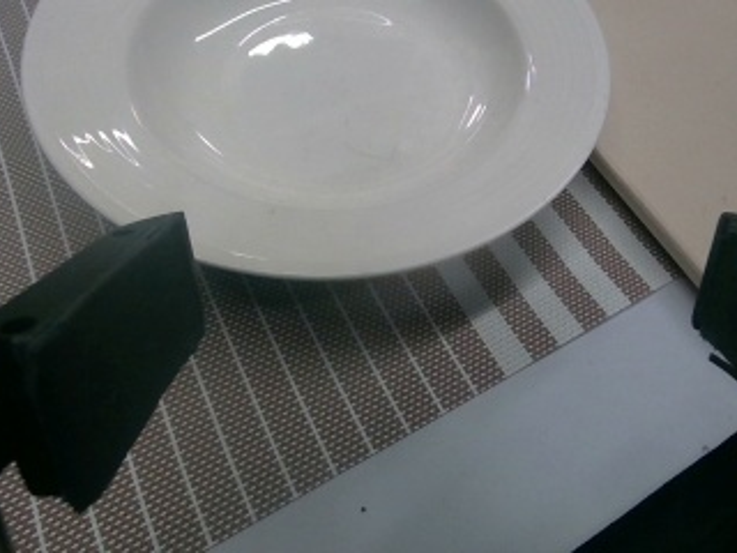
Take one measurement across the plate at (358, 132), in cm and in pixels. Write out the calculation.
Actual size ≈ 18.1 cm
Opposite edges: (38, 139), (595, 139)
Apparent size = 595 − 38 = 557 px
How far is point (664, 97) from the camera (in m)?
0.231
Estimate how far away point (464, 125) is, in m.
0.206
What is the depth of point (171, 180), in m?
0.159
